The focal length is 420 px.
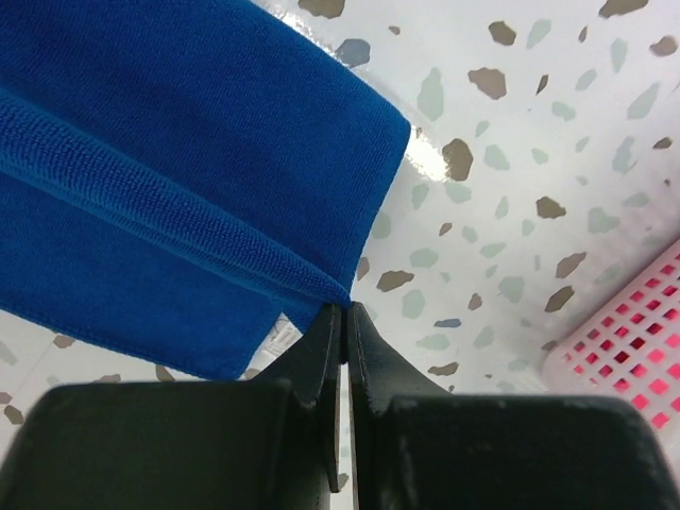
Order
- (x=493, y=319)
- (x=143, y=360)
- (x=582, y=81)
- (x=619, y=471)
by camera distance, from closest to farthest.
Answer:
(x=619, y=471) < (x=582, y=81) < (x=143, y=360) < (x=493, y=319)

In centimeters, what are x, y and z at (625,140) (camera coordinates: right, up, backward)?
(14.5, 6.3, -21.6)

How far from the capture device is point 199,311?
213 mm

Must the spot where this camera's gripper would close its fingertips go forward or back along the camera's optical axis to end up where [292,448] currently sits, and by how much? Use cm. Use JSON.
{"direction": "back", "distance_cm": 10.7}

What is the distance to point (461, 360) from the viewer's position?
0.853 ft

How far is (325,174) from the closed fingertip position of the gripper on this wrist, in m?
0.063

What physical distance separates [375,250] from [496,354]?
110mm

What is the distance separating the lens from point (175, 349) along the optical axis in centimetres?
21.7

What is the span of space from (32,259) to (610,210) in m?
0.294

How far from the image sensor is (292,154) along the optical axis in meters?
0.175

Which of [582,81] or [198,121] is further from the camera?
[582,81]

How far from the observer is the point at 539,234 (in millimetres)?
232

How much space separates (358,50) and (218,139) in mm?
72

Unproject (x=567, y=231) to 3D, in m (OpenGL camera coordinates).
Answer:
(0.123, 0.017, -0.233)

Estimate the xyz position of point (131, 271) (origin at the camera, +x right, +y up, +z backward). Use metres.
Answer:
(-0.103, -0.005, -0.197)

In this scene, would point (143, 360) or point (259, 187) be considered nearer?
point (259, 187)

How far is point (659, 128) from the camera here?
0.709 feet

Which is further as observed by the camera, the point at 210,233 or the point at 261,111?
the point at 261,111

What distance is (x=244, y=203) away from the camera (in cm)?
17.2

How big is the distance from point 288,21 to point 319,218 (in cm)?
8.2

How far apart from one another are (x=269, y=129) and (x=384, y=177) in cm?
5.3

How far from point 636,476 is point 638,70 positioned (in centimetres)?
23.8

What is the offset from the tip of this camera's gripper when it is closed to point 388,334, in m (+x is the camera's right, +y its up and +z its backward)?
(0.025, -0.024, -0.094)

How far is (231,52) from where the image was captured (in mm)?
164

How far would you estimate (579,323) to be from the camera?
26.2cm

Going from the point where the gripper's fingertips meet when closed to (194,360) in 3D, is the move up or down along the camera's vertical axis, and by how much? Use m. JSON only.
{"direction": "down", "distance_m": 0.035}

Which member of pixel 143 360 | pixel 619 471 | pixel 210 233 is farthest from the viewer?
pixel 143 360
